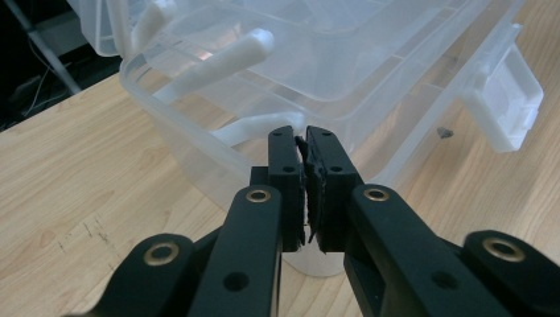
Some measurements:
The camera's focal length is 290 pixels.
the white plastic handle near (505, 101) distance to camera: 18.3 cm
